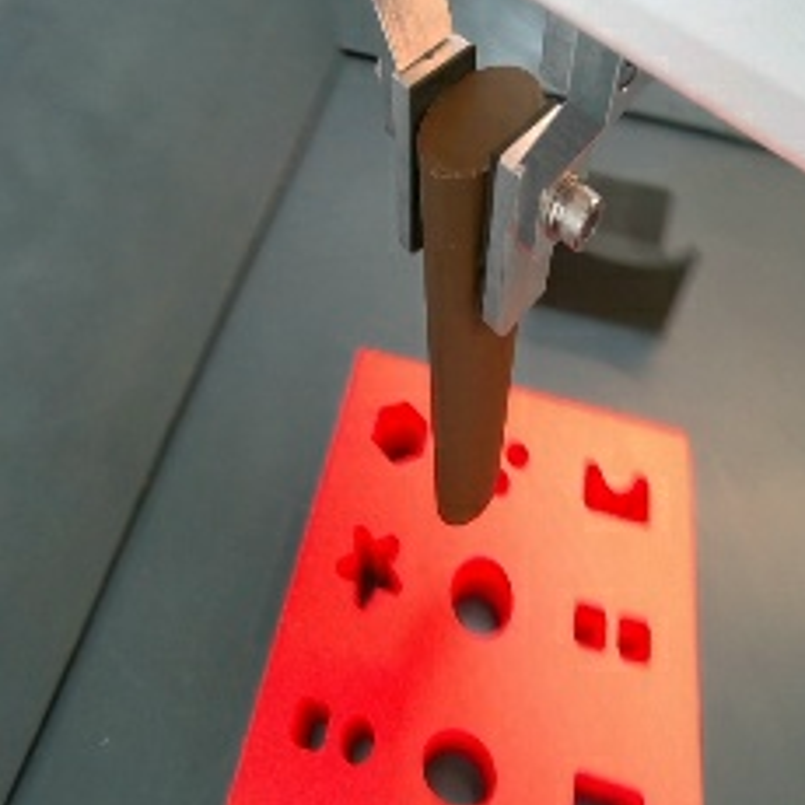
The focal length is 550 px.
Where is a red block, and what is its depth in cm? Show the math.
Position in the image: (572, 684)
Endpoints: (292, 582), (694, 582)
Apparent size = 694 - 292 = 402 px
Actual size ≈ 23.4 cm
Distance = focal length * actual size / apparent size = 550 * 23.4 / 402 = 32.0 cm
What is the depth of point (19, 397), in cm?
33.2
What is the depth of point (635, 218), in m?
0.50
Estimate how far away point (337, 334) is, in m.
0.46
